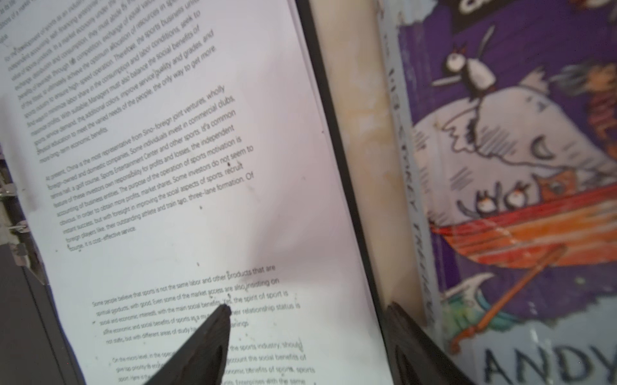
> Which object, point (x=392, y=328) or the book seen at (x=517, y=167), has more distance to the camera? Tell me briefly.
Point (x=392, y=328) is further away.
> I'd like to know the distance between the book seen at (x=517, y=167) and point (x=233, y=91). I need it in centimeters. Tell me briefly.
Approximately 11 centimetres.
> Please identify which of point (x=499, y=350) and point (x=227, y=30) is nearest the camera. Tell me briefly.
Point (x=499, y=350), by the look of it.
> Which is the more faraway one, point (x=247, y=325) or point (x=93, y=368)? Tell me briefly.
It's point (x=93, y=368).
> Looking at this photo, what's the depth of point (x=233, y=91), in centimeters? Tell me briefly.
About 10 centimetres.
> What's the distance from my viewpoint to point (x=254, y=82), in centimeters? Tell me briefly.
It's about 10 centimetres away.
